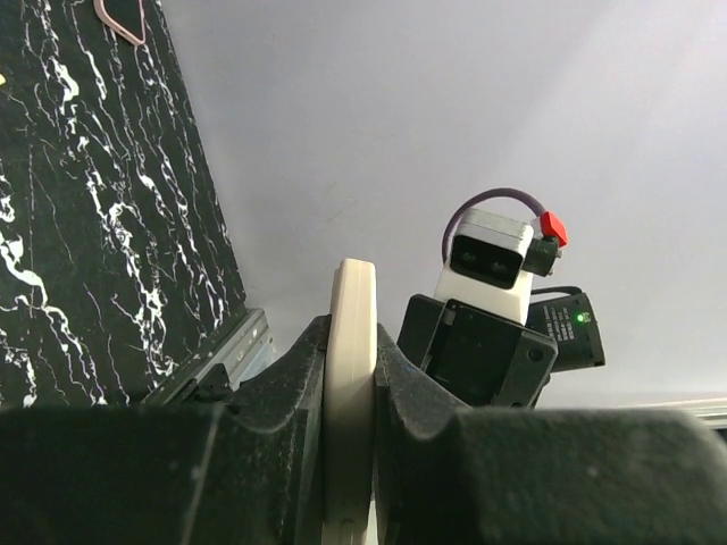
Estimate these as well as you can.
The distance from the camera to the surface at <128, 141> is 54.3 cm.
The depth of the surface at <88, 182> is 46.7 cm.
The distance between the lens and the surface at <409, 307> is 27.2 cm.
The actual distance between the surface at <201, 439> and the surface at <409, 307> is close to 24.3 cm.
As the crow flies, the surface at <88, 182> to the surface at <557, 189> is 62.9 cm.
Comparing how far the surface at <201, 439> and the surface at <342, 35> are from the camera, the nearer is the surface at <201, 439>.
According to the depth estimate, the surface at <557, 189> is 67.7 cm from the camera.
